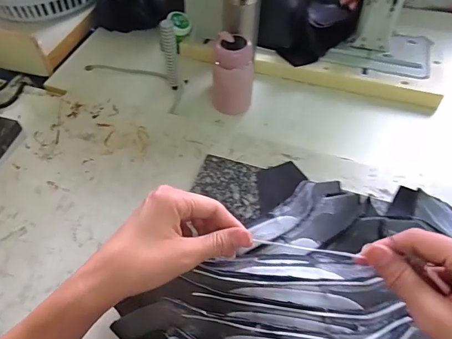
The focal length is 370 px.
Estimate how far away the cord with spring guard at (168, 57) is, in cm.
75.9
